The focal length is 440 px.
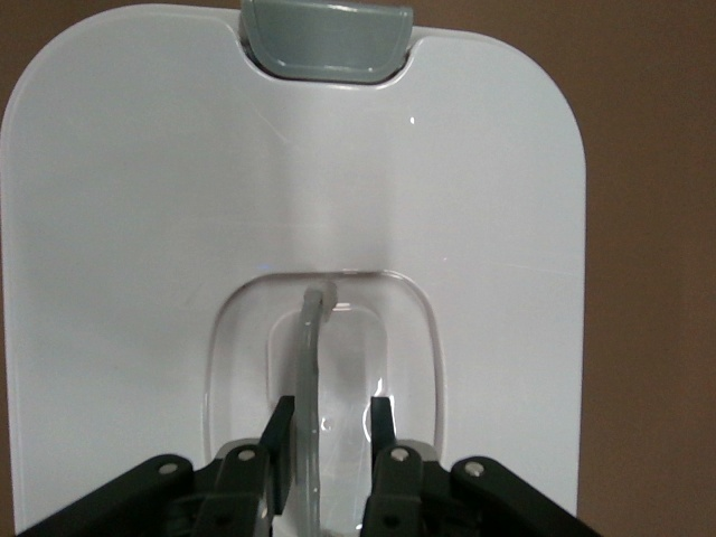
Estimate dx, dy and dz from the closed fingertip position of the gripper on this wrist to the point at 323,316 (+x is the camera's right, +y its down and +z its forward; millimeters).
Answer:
(-4, -46, 4)

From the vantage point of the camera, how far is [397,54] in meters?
0.16

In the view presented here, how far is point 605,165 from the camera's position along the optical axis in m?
0.36

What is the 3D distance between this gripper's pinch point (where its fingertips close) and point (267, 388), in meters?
0.03

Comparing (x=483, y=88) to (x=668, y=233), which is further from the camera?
(x=668, y=233)

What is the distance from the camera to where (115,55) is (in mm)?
148

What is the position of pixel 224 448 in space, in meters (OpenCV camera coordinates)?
(-0.046, 0.059, 0.145)

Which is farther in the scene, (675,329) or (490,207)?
(675,329)

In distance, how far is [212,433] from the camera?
0.16m

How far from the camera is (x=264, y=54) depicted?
0.506 ft

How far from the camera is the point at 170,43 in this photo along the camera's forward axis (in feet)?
0.49

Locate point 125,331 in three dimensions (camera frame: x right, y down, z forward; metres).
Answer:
(-0.085, 0.021, 0.155)

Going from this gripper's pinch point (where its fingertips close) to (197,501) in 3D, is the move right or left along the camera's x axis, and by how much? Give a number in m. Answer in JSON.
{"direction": "left", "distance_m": 0.030}

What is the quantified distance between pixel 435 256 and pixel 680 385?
0.35 m

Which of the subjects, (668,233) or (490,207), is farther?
(668,233)

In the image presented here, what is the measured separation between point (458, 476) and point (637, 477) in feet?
1.22

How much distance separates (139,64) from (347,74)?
73 mm

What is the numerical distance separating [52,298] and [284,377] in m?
0.09

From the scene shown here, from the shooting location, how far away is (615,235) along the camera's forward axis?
14.27 inches

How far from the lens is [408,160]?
16.9 cm

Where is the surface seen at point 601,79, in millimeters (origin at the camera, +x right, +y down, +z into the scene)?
(197, -159, 352)

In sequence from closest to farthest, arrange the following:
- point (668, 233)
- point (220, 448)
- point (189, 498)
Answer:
point (189, 498), point (220, 448), point (668, 233)

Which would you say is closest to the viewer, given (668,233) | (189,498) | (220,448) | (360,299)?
(189,498)

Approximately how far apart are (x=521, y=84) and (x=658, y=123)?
0.27 m

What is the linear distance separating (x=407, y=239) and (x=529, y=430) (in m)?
0.10

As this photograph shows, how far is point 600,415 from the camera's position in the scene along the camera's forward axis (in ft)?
1.21

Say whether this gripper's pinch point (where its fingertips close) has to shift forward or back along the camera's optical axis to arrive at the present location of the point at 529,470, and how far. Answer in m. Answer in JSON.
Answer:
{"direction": "forward", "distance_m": 0.023}
